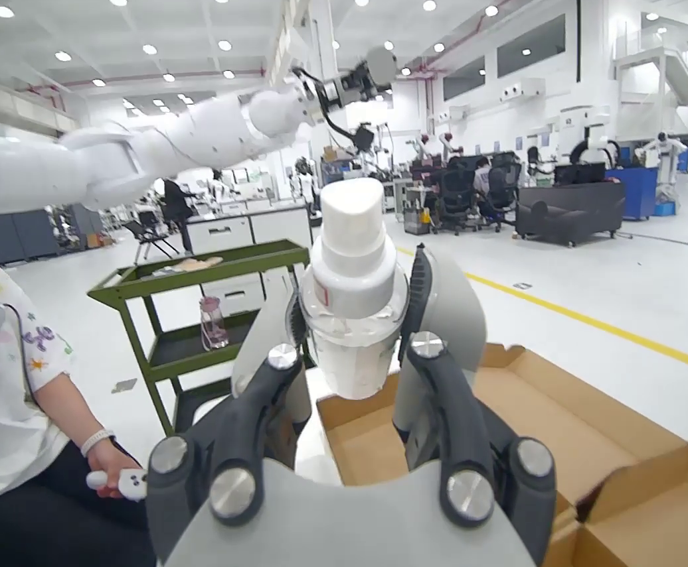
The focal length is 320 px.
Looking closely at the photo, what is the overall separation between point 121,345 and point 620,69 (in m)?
7.644

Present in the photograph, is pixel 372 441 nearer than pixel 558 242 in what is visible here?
Yes

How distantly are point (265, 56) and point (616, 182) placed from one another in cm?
662.8

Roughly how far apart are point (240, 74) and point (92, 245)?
443.7 centimetres

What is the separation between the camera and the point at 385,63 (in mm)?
509

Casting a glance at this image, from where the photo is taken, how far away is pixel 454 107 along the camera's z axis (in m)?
6.371

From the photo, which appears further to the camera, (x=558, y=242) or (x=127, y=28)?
(x=127, y=28)

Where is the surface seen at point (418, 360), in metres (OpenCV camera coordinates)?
(0.020, 0.021, 0.087)

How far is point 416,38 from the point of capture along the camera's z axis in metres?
6.005

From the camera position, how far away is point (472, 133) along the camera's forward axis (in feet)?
20.831

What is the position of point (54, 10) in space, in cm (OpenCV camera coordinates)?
(-419.3, -392.5, 421.5)

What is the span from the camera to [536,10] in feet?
16.688

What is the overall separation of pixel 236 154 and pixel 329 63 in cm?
497.3

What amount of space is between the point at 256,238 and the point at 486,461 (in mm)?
1940

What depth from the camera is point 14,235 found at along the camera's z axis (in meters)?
5.101

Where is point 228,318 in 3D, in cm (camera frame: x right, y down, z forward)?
(-53.4, 16.0, 149.3)

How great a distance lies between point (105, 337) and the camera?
2657 millimetres

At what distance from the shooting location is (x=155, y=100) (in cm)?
655.8

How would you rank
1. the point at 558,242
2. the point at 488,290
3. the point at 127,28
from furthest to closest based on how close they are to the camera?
the point at 127,28
the point at 558,242
the point at 488,290

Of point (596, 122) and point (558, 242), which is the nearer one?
point (596, 122)

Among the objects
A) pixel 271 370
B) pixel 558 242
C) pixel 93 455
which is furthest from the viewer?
pixel 558 242

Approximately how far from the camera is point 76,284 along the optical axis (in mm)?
4188

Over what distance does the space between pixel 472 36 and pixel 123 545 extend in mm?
8334
